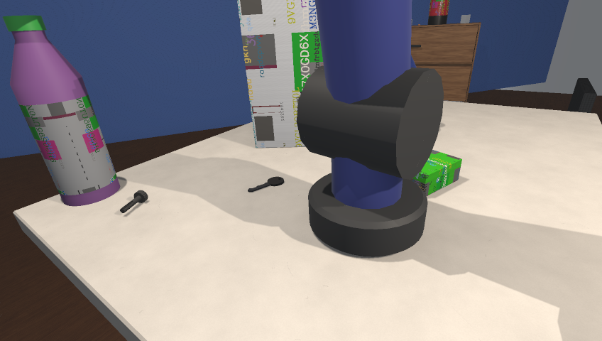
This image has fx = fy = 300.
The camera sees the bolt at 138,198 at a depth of 34.9cm.
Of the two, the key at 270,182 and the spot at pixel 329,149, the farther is the key at 270,182.
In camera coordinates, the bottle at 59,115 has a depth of 31.7cm.
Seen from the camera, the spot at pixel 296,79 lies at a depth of 44.7cm.
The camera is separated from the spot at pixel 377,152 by 21.6cm.
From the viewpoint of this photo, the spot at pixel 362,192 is 25.1cm away.
